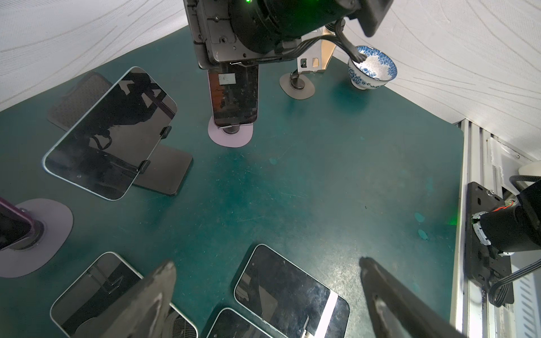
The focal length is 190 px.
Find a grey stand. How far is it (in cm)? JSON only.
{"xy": [296, 83], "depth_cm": 44.1}
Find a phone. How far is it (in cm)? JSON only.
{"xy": [282, 295], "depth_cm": 24.3}
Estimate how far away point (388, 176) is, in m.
0.371
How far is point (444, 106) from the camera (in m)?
0.514
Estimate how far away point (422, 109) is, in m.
0.488
